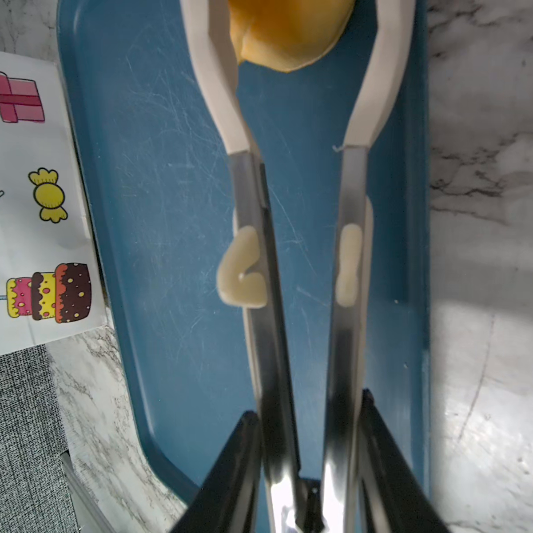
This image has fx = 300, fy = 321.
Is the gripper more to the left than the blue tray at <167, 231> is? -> No
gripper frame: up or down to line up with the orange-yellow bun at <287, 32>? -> Shift up.
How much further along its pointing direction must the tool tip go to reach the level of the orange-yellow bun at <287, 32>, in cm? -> About 5.7 cm, forward only.
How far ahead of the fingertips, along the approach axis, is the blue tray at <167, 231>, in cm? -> Around 12.7 cm forward.
